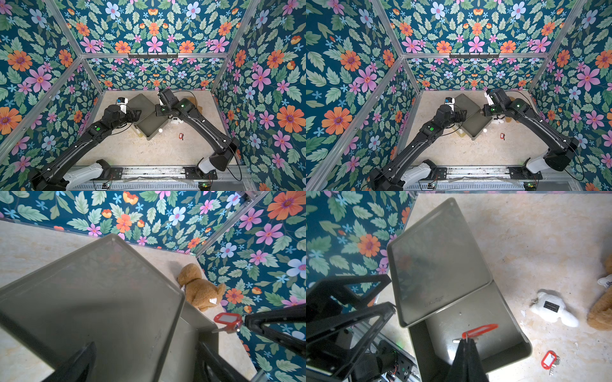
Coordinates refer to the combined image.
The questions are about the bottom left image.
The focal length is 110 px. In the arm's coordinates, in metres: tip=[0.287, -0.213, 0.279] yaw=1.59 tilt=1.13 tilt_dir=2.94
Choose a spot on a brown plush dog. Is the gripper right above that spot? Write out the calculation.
Brown plush dog: at (200, 290)
Going straight down, the gripper lands at: (128, 353)
Gap right in the picture: about 0.330 m
Gap up in the picture: about 0.243 m
Picture right, in the arm's axes = (cos(yaw), sin(yaw)) = (cos(1.59), sin(1.59)) = (-0.019, 1.000)
Picture up, in the arm's axes = (-sin(yaw), cos(yaw)) = (-1.000, -0.019)
Move = gap right * picture right + gap up * picture up = 0.330 * (-0.019, 1.000) + 0.243 * (-1.000, -0.019) = (-0.249, 0.325) m
Target = tip + move = (0.287, -0.213) + (-0.249, 0.325) = (0.038, 0.112) m
Length of the move = sqrt((-0.249)^2 + 0.325^2) = 0.409 m
Lined up (within 0.02 m)? 0.409 >= 0.02, so no
